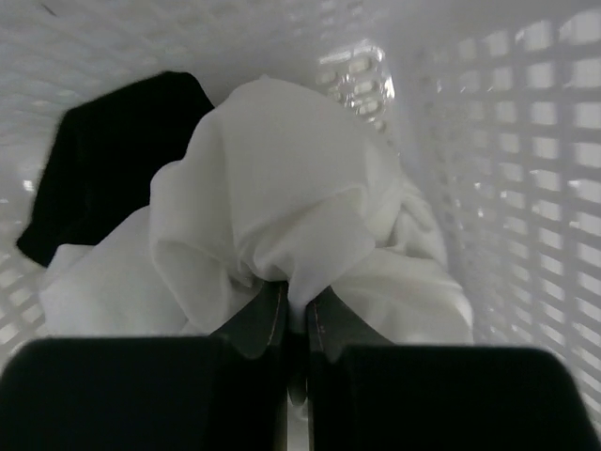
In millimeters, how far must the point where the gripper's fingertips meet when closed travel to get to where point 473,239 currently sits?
82

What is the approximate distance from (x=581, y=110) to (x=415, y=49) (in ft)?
0.237

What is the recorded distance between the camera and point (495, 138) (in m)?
0.129

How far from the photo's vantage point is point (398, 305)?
0.138 metres

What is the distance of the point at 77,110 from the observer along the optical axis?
0.494 feet

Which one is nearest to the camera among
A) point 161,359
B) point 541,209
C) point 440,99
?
point 161,359

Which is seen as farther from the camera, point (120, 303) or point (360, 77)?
point (360, 77)

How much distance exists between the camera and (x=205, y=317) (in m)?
0.124

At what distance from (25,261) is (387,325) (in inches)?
6.81

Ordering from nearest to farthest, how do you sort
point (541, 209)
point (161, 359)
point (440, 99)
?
1. point (161, 359)
2. point (541, 209)
3. point (440, 99)

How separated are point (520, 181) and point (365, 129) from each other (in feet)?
0.201

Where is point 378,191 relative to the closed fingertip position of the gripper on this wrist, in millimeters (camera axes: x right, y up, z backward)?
(33, 34, 0)

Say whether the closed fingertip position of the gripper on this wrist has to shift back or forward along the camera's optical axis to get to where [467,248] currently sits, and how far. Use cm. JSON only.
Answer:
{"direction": "forward", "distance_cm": 2.4}

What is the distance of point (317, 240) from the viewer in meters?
0.116

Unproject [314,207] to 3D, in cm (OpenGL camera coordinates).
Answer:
(0.4, 0.8, -12.2)

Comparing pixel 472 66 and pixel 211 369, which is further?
pixel 472 66

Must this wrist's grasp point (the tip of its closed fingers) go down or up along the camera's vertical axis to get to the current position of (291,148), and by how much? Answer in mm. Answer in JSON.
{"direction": "up", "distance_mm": 47}

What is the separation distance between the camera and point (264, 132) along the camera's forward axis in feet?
0.442

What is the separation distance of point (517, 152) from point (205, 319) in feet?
0.391

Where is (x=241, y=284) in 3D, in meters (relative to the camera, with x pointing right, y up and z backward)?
(-0.021, -0.019, -0.128)

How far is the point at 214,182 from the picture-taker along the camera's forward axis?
0.131 metres

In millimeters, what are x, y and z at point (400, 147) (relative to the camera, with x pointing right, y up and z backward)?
(49, 41, -181)

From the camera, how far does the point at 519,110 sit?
0.375 feet

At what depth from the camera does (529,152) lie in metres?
0.117

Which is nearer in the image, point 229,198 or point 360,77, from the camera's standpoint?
point 229,198

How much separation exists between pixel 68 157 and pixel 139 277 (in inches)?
2.68

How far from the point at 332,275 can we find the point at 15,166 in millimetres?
163
